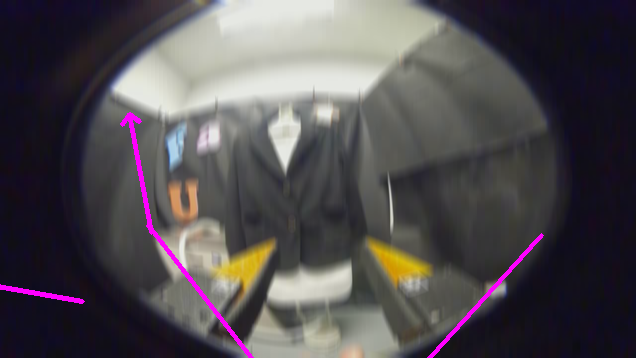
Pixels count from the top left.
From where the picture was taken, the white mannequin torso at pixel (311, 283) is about 424mm away.
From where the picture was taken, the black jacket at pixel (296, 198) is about 491mm away.
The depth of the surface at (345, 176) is 588mm.
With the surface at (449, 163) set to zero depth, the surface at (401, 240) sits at 377mm.
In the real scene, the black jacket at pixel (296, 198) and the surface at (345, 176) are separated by 214mm, point to point.
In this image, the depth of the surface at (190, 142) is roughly 845mm.
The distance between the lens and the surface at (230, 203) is 437mm.
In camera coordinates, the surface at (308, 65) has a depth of 1157mm.
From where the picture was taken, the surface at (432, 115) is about 501mm away.
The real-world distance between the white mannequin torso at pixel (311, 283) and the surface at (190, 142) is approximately 1252mm.
